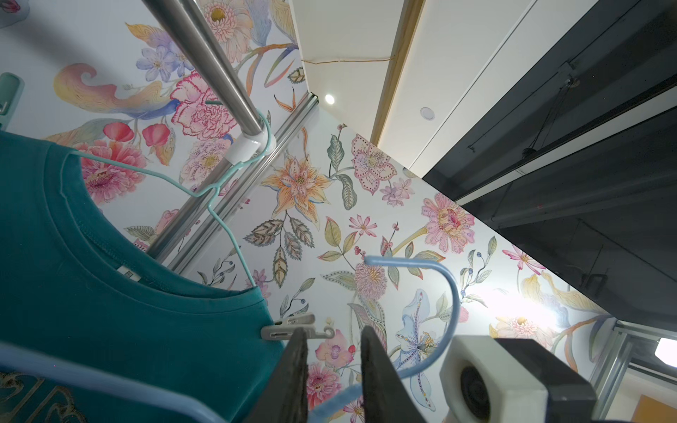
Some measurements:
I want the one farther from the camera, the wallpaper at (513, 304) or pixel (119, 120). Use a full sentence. As for the wallpaper at (513, 304) and pixel (119, 120), the farther away is the wallpaper at (513, 304).
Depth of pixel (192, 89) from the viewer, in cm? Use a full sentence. Pixel (192, 89) has a depth from the camera of 42.4 cm.
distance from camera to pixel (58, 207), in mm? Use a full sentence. Pixel (58, 207) appears at a camera distance of 193 mm.
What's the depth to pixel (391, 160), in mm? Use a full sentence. The estimated depth of pixel (391, 160) from the camera is 732 mm.
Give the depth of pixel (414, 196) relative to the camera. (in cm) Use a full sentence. From the viewpoint of this photo, pixel (414, 196) is 70.6 cm away.
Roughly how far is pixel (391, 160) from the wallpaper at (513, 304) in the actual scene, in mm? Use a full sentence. The distance from pixel (391, 160) to the wallpaper at (513, 304) is 499 mm.
